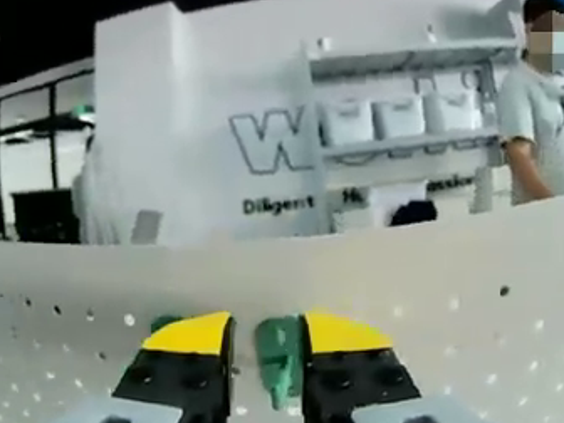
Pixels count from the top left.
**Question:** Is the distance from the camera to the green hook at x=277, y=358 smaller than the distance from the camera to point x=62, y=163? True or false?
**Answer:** True

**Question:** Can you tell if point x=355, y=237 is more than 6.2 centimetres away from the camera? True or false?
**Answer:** True

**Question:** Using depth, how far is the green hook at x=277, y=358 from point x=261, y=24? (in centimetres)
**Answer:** 278.6 centimetres

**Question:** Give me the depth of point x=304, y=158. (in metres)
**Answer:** 2.601 metres

